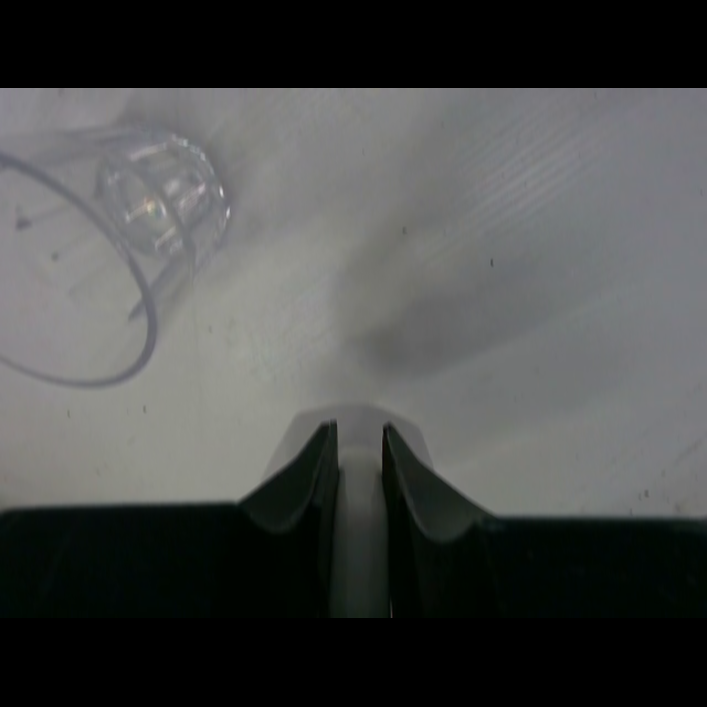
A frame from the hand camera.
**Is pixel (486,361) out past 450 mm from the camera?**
no

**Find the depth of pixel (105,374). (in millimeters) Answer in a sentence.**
Along the camera's viewing axis, pixel (105,374) is 286 mm out.

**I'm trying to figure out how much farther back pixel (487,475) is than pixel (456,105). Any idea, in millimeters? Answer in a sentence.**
Subtracting the depth of pixel (456,105) from that of pixel (487,475) gives 133 mm.

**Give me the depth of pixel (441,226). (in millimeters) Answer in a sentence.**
Pixel (441,226) is at a depth of 197 mm.

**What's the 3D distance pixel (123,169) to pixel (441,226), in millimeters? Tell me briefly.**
Straight-line distance, pixel (123,169) to pixel (441,226): 149 mm.

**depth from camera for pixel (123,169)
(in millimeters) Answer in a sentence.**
From the look of it, pixel (123,169) is 199 mm from the camera.

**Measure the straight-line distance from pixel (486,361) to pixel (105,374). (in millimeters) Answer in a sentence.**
Measured point to point, pixel (486,361) and pixel (105,374) are 244 mm apart.

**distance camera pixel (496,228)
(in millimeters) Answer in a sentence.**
Pixel (496,228) lies at roughly 195 mm from the camera.

